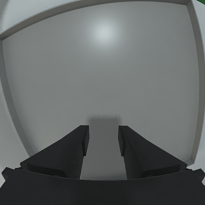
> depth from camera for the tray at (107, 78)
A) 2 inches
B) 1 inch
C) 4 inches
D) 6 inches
D)
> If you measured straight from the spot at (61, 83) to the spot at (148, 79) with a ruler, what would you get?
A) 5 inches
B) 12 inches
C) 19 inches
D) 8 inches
A)
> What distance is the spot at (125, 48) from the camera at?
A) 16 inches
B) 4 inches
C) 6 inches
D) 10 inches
C)
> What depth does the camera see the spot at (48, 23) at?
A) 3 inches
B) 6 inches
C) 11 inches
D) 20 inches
B)
